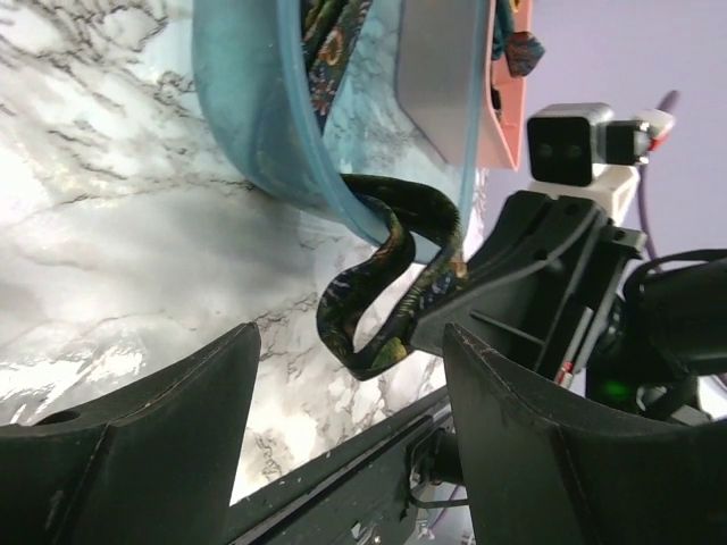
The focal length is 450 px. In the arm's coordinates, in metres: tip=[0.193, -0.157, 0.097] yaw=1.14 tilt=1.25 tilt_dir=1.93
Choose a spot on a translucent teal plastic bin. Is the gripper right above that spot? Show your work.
Translucent teal plastic bin: pixel (278, 130)
Going straight down, the gripper lands at: (158, 310)
Offset right in the image ≈ 0.000 m
Offset up in the image ≈ 0.068 m
Image right, in the arm's axes = (cos(yaw), sin(yaw)) = (cos(1.14), sin(1.14)) = (0.418, 0.909)
Image up, in the arm's axes = (-sin(yaw), cos(yaw)) = (-0.909, 0.418)
Move = offset right × image right + offset up × image up = 0.000 × (0.418, 0.909) + 0.068 × (-0.909, 0.418) = (-0.062, 0.028) m
Target = tip + move = (0.193, -0.157) + (-0.062, 0.028) = (0.131, -0.129) m
Distance to move = √((-0.062)² + 0.028²) = 0.068 m
Lined up (within 0.02 m)? 0.068 ≥ 0.02, so no
